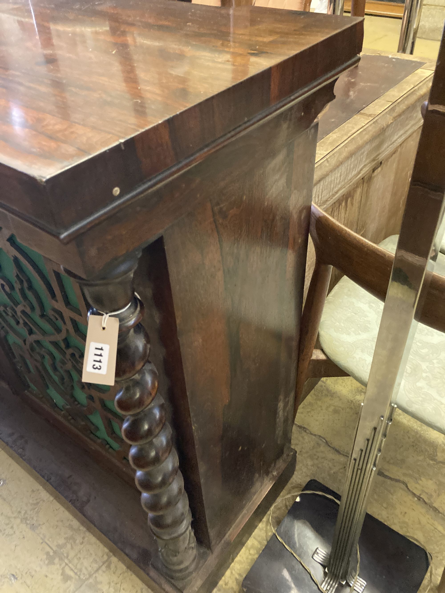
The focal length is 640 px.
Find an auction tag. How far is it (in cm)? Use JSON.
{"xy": [101, 350], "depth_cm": 85.5}
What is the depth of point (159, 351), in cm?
98.8
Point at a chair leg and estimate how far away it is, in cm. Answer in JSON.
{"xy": [310, 324], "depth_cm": 133.4}
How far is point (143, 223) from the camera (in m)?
0.775
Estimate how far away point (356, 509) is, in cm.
121.0
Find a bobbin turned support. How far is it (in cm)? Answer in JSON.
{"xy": [147, 422], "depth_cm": 97.9}
